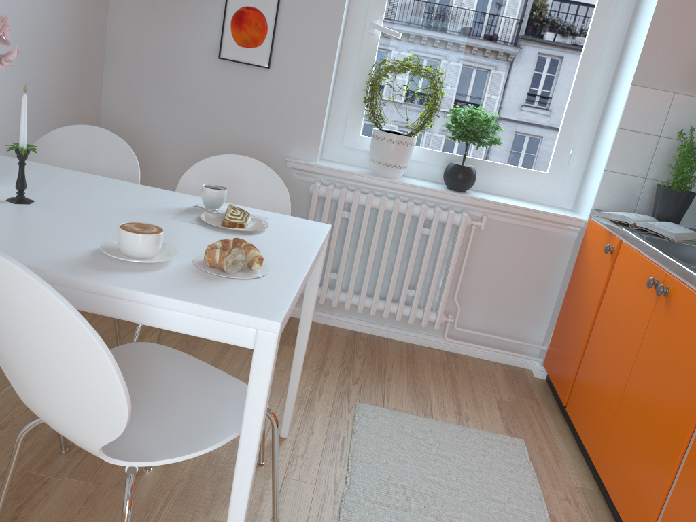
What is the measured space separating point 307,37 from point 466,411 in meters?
1.80

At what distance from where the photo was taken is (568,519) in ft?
6.40

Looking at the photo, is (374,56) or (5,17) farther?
(374,56)

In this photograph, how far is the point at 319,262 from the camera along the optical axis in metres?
1.90

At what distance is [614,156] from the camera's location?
2.66 m

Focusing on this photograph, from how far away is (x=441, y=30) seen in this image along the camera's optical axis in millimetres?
2845

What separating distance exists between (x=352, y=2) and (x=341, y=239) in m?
1.14

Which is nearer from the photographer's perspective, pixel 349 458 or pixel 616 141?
pixel 349 458

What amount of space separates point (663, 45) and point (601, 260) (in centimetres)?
94

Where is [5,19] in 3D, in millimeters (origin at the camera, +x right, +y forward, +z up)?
(-794, 1472, 574)

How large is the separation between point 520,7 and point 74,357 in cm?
259

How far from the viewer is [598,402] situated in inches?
87.9

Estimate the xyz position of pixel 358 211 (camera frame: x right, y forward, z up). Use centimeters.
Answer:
(14, 295, 21)

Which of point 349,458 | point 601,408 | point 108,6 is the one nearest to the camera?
point 349,458

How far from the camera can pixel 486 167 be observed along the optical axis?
117 inches

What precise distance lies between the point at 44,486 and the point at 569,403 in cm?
198

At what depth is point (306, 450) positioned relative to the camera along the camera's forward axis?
204 cm

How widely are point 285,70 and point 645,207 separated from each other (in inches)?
69.0

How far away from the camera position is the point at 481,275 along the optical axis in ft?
9.71

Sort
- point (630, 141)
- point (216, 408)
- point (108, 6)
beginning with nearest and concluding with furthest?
point (216, 408)
point (630, 141)
point (108, 6)

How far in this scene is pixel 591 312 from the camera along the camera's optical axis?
2.48 metres

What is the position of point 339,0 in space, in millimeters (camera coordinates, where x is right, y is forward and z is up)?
(43, 2703, 1140)

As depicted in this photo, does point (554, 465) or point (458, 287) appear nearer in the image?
point (554, 465)
